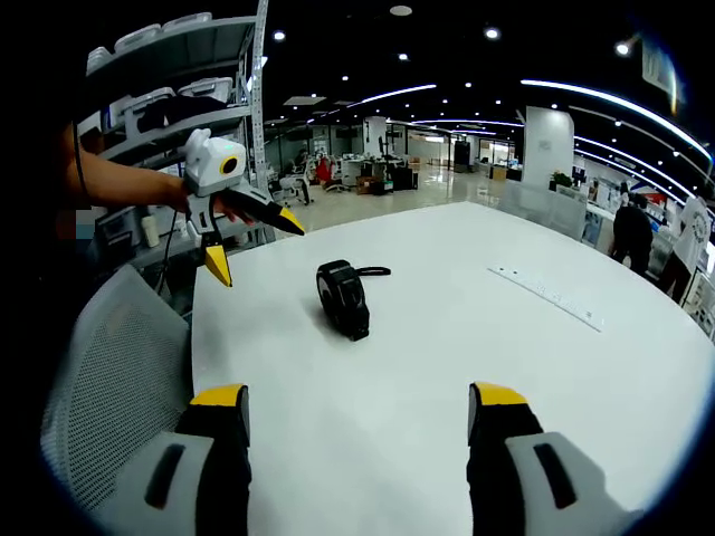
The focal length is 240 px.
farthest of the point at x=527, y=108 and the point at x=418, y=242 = point at x=527, y=108
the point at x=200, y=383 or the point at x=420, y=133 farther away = point at x=420, y=133
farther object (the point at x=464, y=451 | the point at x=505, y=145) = point at x=505, y=145
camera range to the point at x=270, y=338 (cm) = 30.8
